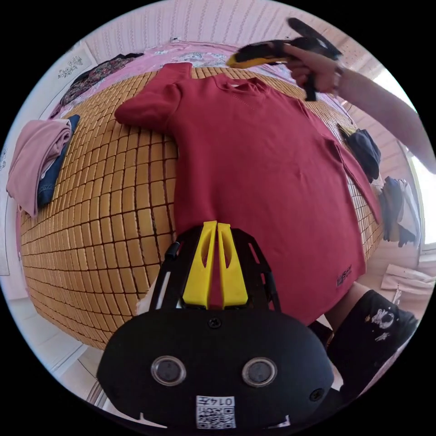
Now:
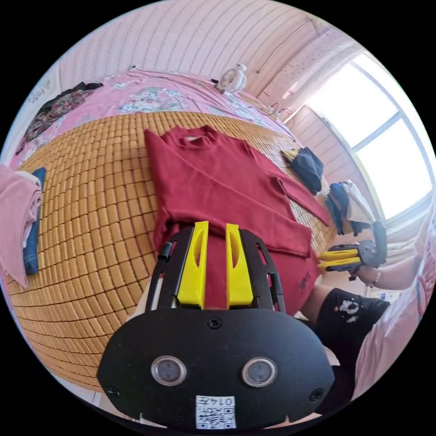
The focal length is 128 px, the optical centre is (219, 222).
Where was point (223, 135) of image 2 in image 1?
[273, 89]
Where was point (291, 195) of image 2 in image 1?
[348, 168]
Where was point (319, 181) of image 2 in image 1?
[377, 167]
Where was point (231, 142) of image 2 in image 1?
[283, 97]
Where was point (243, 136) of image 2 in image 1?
[296, 96]
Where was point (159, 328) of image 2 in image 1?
on the gripper
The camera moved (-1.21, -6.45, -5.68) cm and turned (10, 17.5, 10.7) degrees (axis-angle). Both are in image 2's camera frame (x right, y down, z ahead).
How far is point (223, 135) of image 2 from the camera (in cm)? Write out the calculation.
Same point in image 1: (273, 89)
Lens distortion: too large to triangulate
Depth: about 38.5 cm
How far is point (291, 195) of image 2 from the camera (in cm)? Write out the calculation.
Same point in image 1: (348, 168)
Lens distortion: too large to triangulate
Depth: about 42.6 cm
